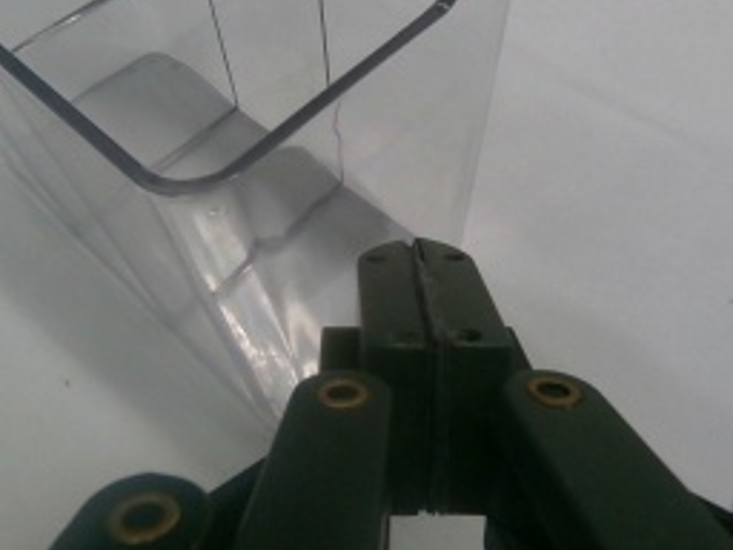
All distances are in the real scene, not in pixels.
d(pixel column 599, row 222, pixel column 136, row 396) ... 5 in.
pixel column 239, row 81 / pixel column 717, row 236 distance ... 6 in.
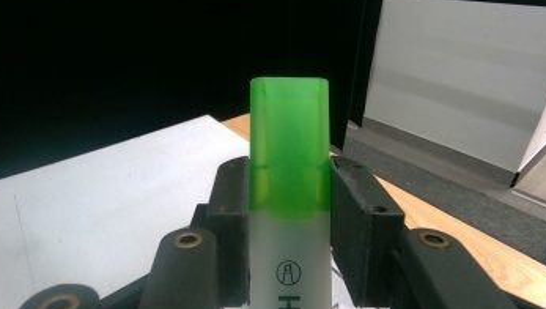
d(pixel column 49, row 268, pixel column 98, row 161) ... 7 in.
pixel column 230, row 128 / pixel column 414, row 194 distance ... 46 in.
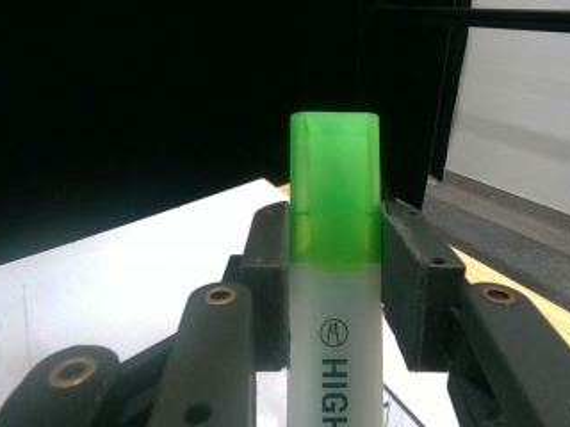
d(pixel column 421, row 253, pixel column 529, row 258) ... 61 in.
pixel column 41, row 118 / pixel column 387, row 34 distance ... 34 in.
